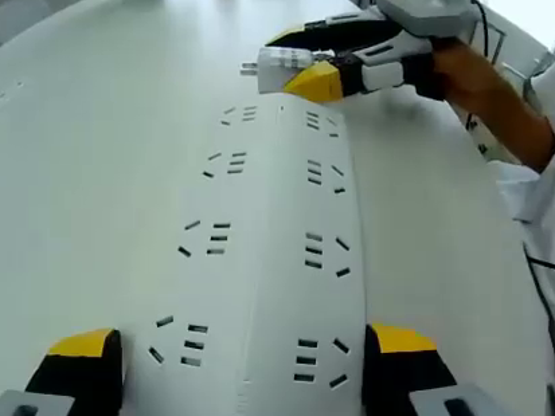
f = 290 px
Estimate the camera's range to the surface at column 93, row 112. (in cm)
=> 22.0
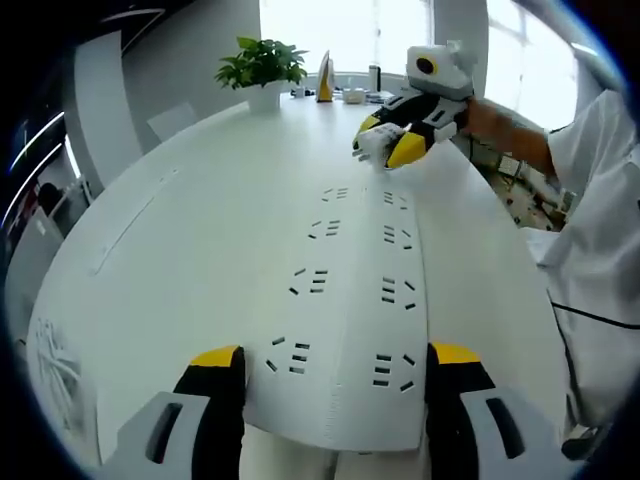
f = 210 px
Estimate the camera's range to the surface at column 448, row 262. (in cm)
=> 16.5
